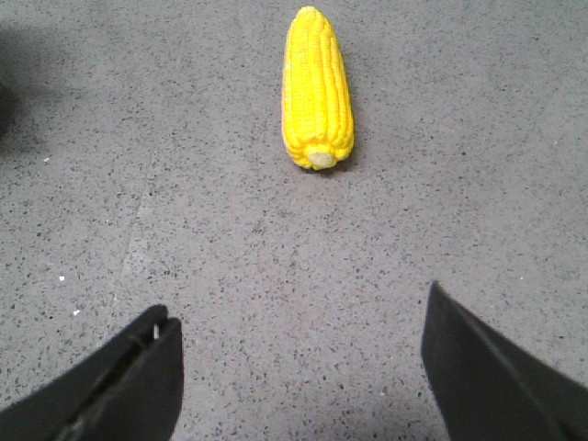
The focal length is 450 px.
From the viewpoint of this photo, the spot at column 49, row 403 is 7.2 cm away.
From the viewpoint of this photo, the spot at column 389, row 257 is 29.5 cm away.
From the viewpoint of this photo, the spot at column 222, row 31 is 44.3 cm away.
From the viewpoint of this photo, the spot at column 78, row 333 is 26.7 cm away.
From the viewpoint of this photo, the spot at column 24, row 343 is 26.4 cm away.
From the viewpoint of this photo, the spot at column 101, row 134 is 36.2 cm away.
